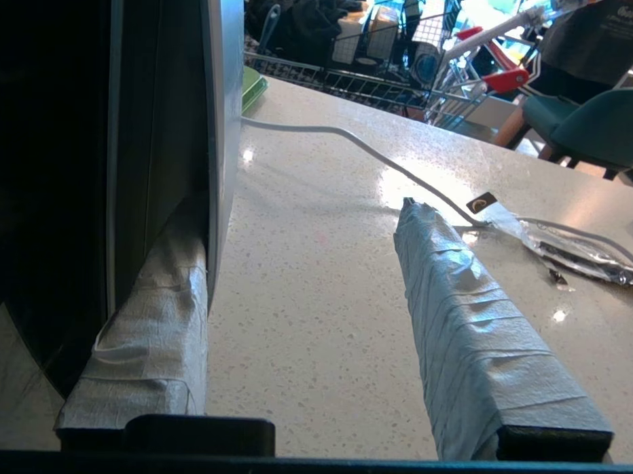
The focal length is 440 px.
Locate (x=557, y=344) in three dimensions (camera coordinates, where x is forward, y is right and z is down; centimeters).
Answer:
(41.4, 21.5, 9.6)

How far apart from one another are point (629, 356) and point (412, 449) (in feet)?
0.916

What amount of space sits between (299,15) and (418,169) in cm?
82.1

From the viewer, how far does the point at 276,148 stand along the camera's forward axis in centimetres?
55.7

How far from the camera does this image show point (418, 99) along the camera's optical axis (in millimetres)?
1268

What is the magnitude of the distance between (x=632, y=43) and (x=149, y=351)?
9.878 ft

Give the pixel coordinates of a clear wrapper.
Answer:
(583, 251)

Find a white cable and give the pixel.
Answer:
(365,147)

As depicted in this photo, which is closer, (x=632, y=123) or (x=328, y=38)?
(x=328, y=38)

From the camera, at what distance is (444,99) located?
49.69 inches

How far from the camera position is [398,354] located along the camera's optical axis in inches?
13.53

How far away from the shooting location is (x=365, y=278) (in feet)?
1.332

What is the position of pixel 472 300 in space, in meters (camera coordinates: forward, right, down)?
(0.096, 0.032, 0.013)

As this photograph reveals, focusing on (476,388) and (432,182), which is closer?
(476,388)

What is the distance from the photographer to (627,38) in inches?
93.44

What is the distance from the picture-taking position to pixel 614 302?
50.5 cm

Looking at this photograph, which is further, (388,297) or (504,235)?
(504,235)

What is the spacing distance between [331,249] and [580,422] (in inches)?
13.94

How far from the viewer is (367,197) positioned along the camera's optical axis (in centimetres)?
52.4
